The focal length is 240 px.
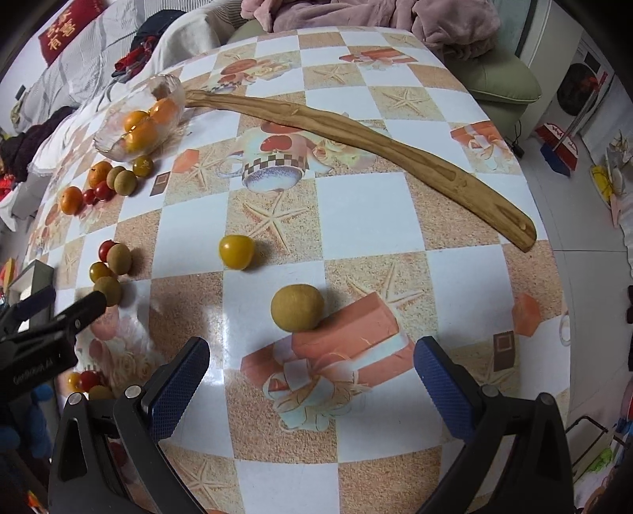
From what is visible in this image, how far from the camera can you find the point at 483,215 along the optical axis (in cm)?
13.7

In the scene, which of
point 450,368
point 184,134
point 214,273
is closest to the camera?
point 450,368

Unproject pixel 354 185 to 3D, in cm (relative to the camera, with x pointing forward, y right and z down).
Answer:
(16.2, 3.1, -5.9)

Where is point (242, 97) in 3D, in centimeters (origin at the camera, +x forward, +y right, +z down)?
(19.9, -7.1, -18.0)

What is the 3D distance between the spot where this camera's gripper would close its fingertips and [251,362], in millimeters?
41

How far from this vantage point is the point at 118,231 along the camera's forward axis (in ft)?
0.586

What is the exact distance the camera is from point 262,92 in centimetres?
21.1

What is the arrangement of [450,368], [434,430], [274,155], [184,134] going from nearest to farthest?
[450,368]
[434,430]
[274,155]
[184,134]

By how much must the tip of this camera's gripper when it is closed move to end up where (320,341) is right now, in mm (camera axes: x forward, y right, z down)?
(5, 5, 4)

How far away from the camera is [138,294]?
156mm

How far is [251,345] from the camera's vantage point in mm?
138

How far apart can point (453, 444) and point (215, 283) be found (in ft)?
0.624

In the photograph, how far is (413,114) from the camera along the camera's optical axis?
0.178 metres

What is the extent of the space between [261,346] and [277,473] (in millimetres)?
87

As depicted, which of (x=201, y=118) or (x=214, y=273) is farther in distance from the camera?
(x=201, y=118)

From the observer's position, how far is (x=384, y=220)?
152 mm

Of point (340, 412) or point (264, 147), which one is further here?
point (264, 147)

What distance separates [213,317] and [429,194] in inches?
6.70

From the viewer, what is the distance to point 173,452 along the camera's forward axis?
0.118 m

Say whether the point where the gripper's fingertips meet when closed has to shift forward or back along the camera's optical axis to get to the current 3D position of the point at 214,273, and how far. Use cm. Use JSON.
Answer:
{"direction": "forward", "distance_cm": 2.4}

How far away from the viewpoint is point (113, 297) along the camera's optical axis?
145 millimetres

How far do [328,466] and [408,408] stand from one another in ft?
0.196

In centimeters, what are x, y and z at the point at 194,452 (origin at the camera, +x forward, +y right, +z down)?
(11.8, -8.0, 12.6)

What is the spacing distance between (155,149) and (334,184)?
0.681 feet

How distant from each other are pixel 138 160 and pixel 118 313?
0.146 m

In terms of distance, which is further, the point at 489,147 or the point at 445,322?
the point at 489,147

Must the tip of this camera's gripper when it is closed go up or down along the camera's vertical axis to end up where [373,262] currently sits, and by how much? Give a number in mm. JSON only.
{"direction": "up", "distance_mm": 41}
